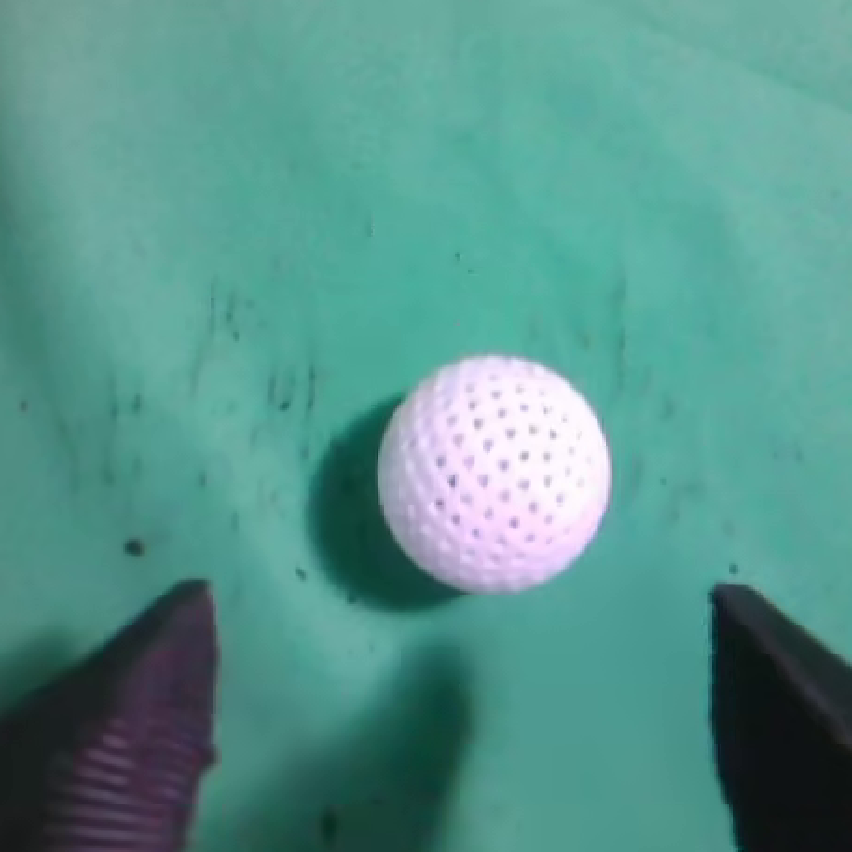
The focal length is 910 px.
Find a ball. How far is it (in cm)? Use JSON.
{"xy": [494, 452], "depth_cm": 15.0}
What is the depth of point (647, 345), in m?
0.19
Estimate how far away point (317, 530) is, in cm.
18.6
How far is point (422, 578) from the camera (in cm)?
18.9
